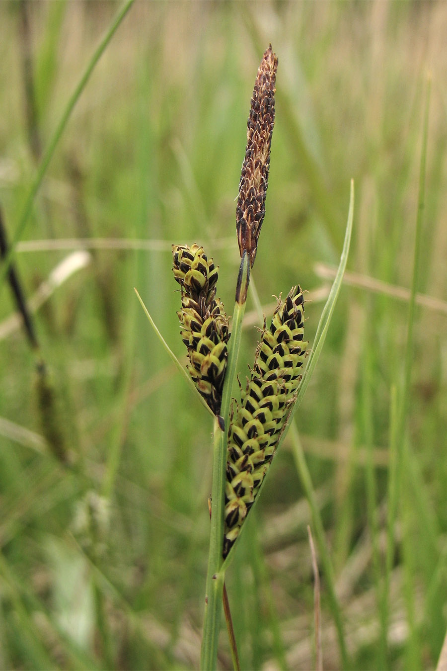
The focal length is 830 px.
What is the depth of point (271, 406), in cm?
7.8
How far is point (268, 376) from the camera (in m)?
0.079
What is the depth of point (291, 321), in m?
0.078
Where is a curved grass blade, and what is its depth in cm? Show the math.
Pixel: (318, 341)
Edges: (224, 569), (352, 180)
Span in the image = √((352 - 224)² + (569 - 180)²) = 410 px
Physical span ≈ 4.1 cm
Distance = focal length · physical span / span in the image = 830 · 4.1 / 410 = 8.3 cm
